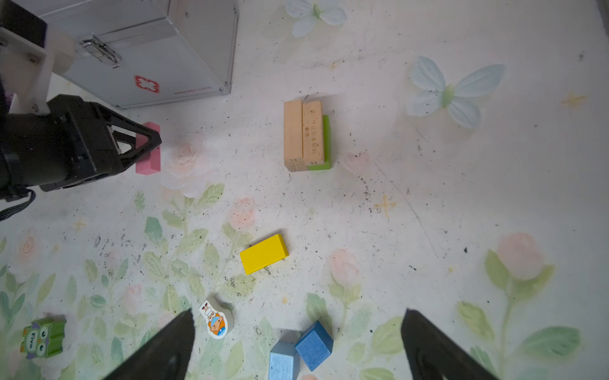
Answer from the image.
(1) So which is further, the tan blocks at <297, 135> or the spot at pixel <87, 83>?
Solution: spot at pixel <87, 83>
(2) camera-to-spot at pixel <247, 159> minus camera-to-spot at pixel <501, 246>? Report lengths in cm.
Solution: 9.8
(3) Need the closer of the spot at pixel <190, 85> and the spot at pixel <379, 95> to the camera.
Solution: spot at pixel <379, 95>
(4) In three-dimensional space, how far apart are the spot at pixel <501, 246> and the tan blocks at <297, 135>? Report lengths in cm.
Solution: 25.6
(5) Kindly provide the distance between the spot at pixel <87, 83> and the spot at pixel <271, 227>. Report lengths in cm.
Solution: 37.8
